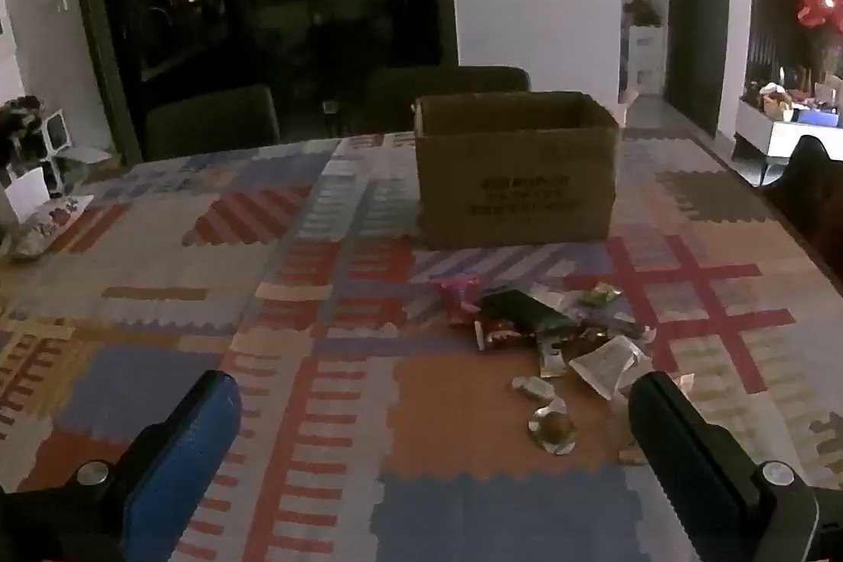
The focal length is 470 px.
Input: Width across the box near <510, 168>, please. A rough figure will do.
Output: roughly 23 cm
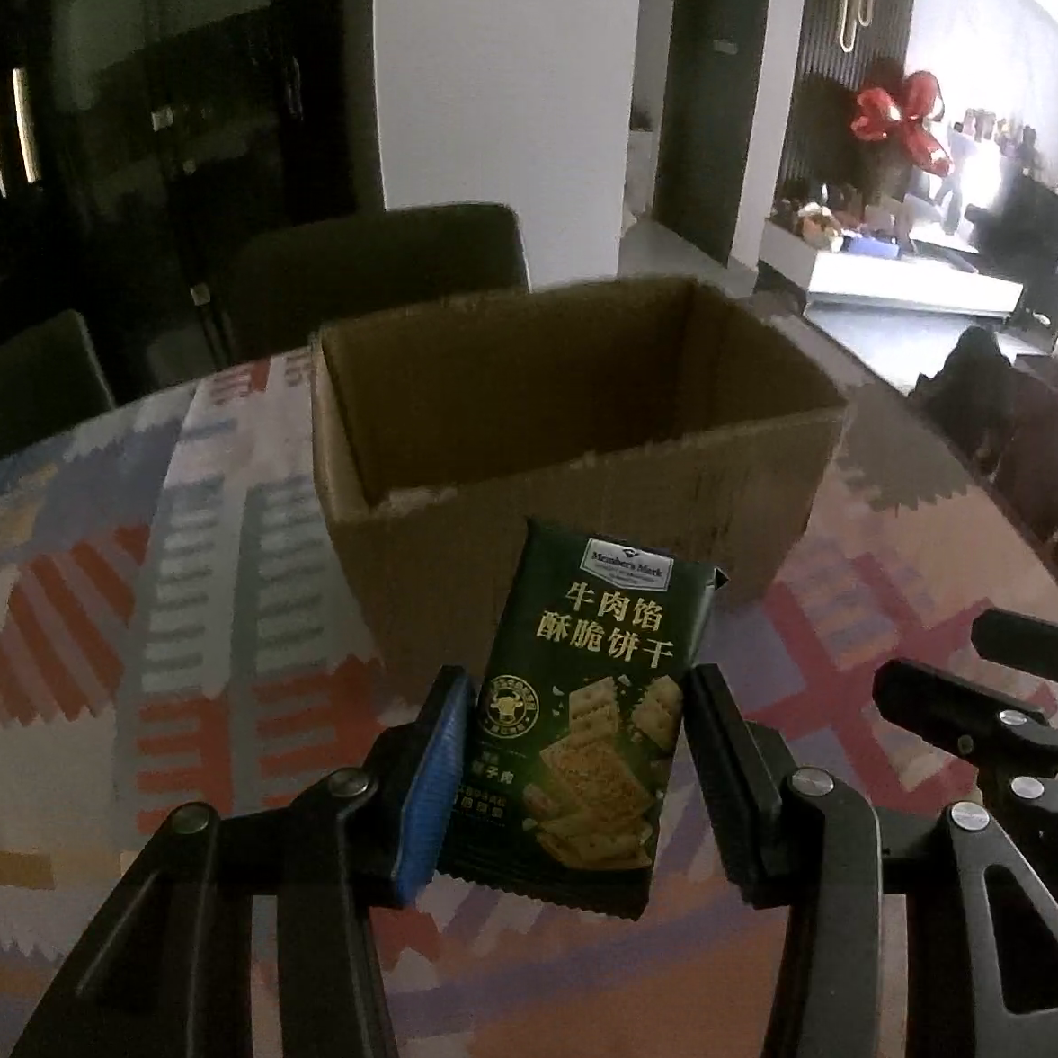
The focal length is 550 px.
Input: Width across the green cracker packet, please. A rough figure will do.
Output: roughly 4 cm
